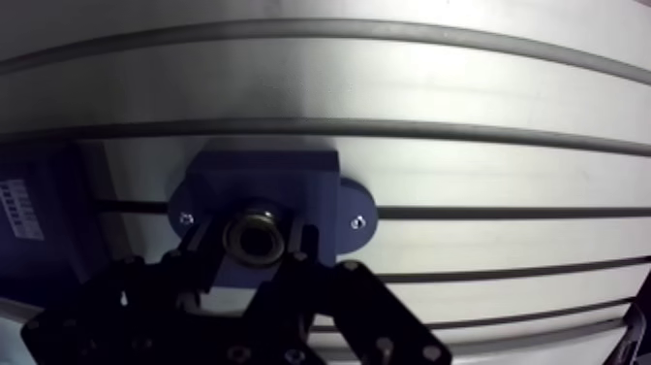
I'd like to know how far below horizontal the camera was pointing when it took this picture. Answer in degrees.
About 63 degrees
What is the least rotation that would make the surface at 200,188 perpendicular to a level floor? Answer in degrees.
About 87 degrees
